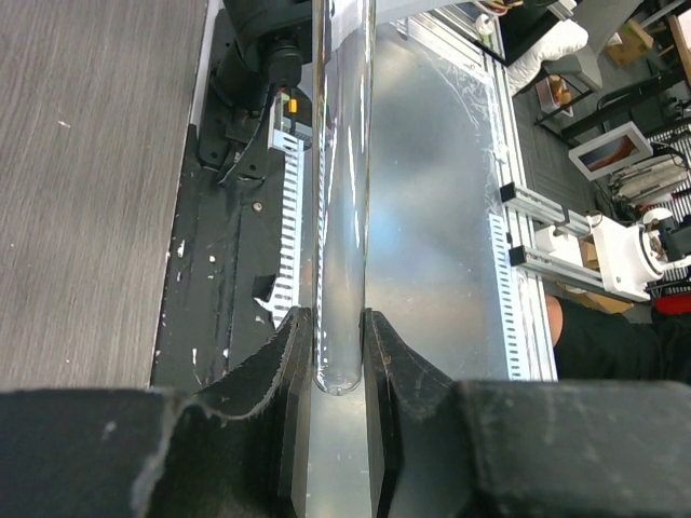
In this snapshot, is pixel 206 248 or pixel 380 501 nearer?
pixel 380 501

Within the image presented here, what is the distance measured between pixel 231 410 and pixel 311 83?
0.552 m

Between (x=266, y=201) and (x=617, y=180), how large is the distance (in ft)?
12.783

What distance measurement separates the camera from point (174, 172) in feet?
1.284

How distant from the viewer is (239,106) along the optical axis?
1.413 feet

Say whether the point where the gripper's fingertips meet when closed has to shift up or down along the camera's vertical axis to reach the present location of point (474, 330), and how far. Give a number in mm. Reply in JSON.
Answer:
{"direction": "down", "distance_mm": 77}

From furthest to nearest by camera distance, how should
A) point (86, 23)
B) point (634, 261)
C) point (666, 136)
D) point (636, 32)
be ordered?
point (636, 32) → point (666, 136) → point (634, 261) → point (86, 23)

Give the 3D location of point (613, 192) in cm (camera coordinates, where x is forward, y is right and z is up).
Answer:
(355.1, 226.0, 58.1)

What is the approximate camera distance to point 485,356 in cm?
58.0

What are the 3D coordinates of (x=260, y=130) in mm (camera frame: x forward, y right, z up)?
(442, -90, 137)

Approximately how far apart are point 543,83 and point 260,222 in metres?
3.412

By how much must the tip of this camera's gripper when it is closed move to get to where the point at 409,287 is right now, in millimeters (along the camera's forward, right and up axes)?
(382, 82, -15)

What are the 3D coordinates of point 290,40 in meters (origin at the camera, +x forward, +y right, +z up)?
(0.347, -0.046, 0.182)

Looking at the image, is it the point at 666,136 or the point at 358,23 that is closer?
the point at 358,23

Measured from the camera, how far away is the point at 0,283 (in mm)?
294

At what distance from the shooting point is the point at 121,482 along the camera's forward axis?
2.9 centimetres

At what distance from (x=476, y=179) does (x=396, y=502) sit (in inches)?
27.03

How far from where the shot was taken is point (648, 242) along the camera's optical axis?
0.799 metres

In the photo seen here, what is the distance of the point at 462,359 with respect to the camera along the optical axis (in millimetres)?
551

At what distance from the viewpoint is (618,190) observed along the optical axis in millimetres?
3515

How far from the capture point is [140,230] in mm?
359

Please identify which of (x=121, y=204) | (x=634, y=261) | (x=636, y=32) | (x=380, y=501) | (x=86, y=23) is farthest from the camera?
(x=636, y=32)

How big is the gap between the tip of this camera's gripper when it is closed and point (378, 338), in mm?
43

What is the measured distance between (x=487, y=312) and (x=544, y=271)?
171mm

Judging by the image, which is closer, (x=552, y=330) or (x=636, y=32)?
(x=552, y=330)

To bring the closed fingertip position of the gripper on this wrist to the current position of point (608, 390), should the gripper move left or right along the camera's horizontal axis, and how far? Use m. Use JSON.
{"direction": "right", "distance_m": 0.025}

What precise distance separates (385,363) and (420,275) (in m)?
0.467
